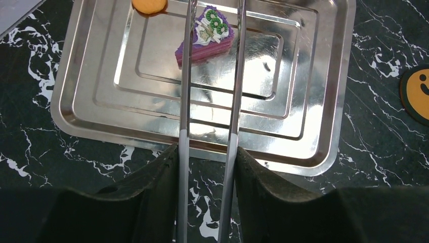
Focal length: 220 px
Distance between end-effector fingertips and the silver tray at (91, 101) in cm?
That's about 19.0 cm.
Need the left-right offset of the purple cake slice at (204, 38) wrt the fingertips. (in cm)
Around 0.4 cm to the left.
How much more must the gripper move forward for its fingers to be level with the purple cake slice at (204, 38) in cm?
The purple cake slice at (204, 38): 14.5 cm.
